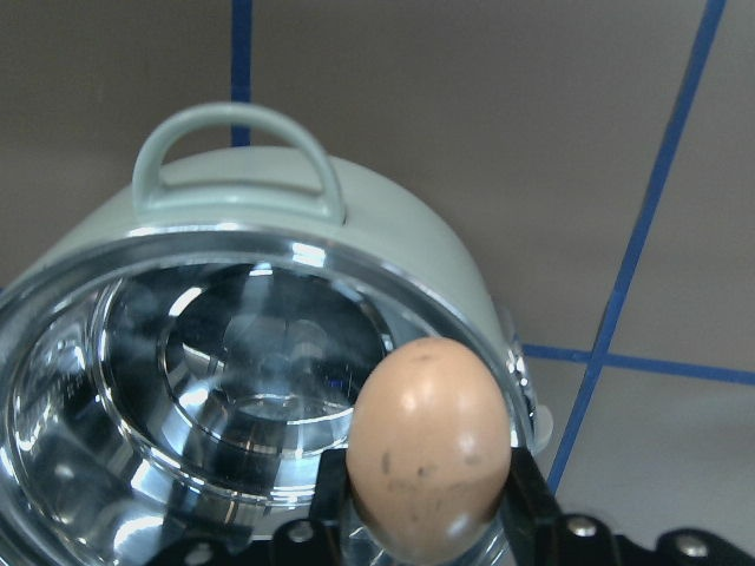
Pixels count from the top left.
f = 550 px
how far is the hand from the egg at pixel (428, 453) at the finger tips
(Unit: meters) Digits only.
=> 0.035
